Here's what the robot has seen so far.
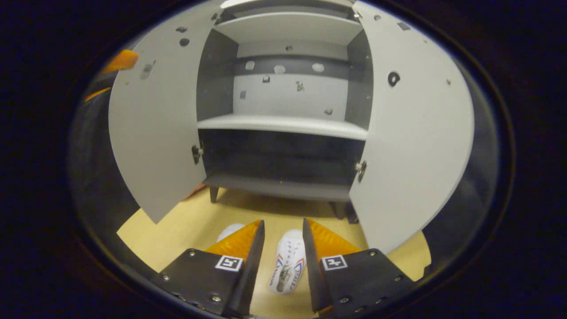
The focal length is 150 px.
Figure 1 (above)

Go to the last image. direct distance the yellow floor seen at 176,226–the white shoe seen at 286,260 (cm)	37.1
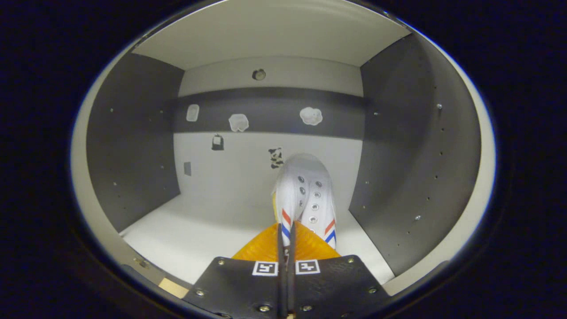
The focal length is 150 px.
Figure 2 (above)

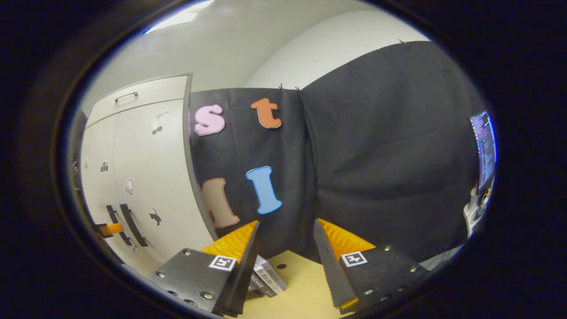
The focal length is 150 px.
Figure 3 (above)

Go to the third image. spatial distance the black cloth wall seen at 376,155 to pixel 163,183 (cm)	93.4
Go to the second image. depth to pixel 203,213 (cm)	26.8
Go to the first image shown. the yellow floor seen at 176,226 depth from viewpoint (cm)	32.8
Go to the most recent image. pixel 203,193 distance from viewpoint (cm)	64.8
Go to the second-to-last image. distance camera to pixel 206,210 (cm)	28.2
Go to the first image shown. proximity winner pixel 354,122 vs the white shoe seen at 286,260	white shoe seen at 286,260
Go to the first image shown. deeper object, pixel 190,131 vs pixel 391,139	pixel 190,131
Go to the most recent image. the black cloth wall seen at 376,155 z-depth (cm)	67.7
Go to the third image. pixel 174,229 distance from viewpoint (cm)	25.2
